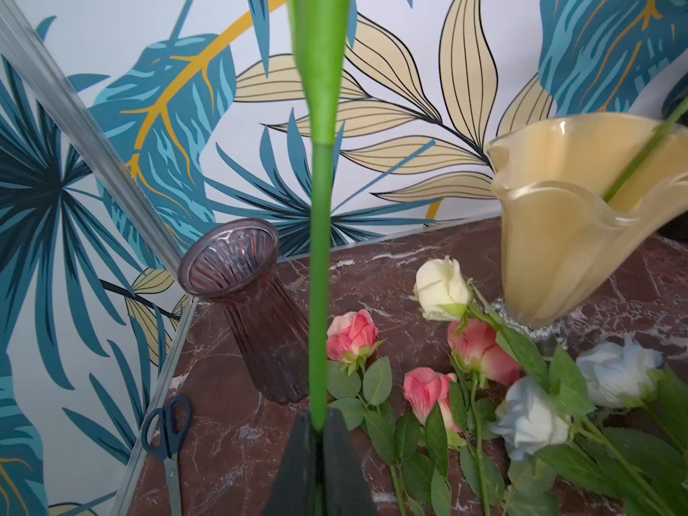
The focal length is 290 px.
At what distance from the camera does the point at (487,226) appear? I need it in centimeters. 54.4 cm
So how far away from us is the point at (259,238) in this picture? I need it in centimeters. 27.9 cm
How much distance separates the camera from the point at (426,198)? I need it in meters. 0.560 m
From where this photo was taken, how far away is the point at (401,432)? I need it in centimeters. 32.8 cm
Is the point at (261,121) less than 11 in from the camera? no
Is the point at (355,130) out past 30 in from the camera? no
